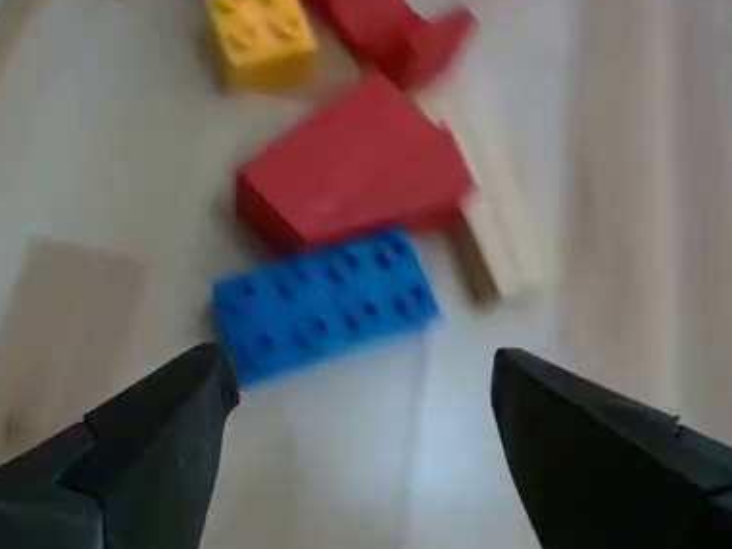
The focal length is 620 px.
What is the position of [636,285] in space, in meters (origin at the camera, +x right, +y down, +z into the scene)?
(0.096, 0.004, 0.234)

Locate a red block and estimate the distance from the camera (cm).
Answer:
[354,169], 19.3 cm

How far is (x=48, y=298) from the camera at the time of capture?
187 millimetres

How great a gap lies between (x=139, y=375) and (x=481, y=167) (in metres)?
0.141

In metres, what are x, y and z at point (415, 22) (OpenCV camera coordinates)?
(0.017, -0.090, 0.224)

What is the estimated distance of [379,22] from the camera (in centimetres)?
22.7

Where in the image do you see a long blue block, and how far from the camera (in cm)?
(325, 306), 18.5 cm

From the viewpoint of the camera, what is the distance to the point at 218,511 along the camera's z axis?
0.585 feet

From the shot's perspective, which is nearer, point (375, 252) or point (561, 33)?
point (375, 252)

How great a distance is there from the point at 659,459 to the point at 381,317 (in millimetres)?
122

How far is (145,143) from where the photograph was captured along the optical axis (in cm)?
21.1

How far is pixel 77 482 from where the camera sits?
0.193 feet

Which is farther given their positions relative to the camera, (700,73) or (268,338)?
(700,73)

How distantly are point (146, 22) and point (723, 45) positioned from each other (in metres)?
0.243

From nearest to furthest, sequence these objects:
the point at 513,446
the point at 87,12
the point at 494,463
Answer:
the point at 513,446 < the point at 494,463 < the point at 87,12

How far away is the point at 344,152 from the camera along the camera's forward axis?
7.63 inches

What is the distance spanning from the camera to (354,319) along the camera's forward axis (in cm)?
18.5

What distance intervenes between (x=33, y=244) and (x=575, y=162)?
7.74 inches

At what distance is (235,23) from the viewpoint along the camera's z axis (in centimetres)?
21.0
